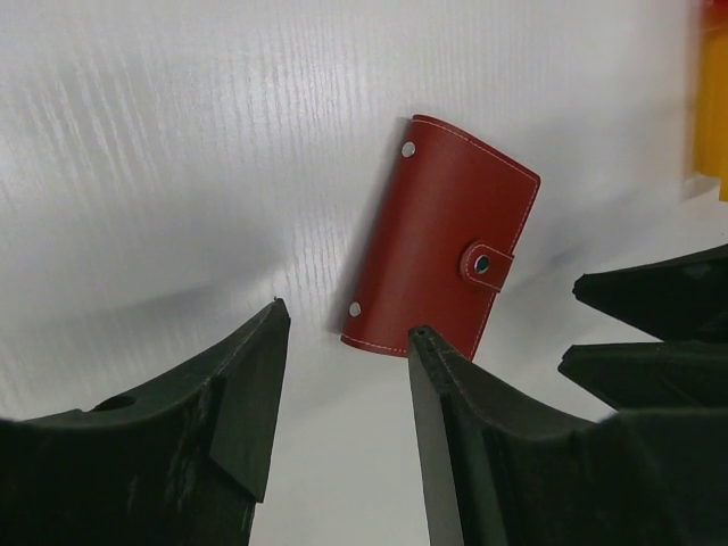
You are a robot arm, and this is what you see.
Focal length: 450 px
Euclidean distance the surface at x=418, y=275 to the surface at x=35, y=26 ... 15.5 cm.
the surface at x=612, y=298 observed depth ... 24.3 cm.
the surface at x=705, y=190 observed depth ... 36.1 cm.
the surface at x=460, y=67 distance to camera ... 20.4 cm.
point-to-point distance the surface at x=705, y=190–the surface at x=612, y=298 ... 20.2 cm.
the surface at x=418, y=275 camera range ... 19.8 cm.
